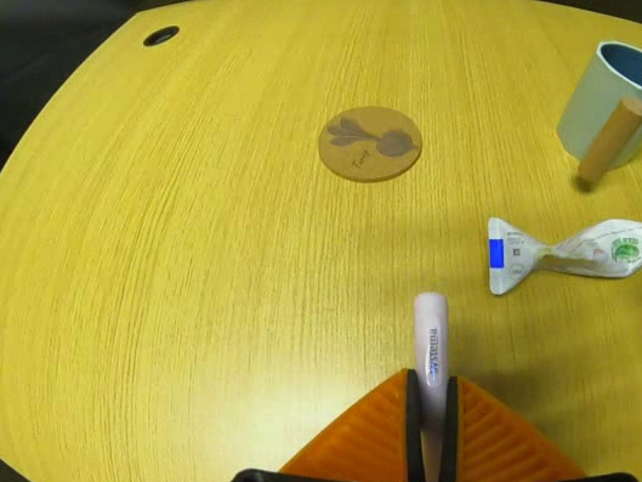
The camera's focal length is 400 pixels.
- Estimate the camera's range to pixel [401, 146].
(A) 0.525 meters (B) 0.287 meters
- B
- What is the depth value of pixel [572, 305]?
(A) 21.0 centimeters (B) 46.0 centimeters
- A
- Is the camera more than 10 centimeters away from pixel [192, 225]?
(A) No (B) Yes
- B
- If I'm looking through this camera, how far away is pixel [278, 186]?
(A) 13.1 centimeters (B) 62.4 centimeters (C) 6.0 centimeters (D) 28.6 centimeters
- D
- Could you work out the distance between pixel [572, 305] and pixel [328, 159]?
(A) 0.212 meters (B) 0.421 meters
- A
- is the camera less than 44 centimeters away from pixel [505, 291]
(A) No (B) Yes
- B
